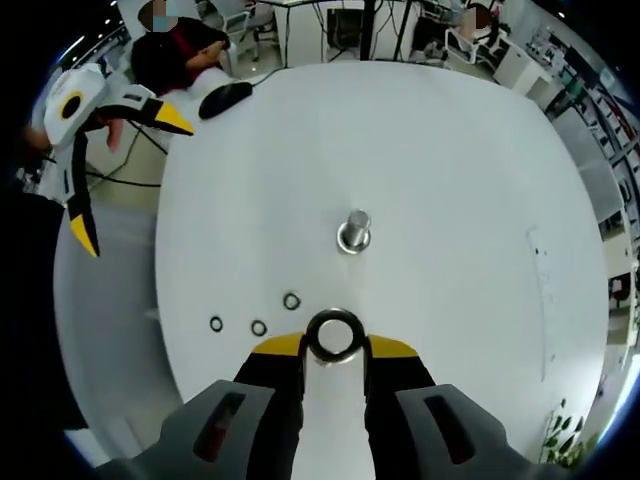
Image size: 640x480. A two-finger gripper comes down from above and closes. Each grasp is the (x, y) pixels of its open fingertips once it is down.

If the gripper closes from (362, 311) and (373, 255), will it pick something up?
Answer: No

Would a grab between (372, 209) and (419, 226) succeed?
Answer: No

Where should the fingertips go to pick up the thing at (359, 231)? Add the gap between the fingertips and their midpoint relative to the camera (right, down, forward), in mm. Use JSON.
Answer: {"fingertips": [[335, 223], [374, 240]], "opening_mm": 40, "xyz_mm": [26, -13, 198]}

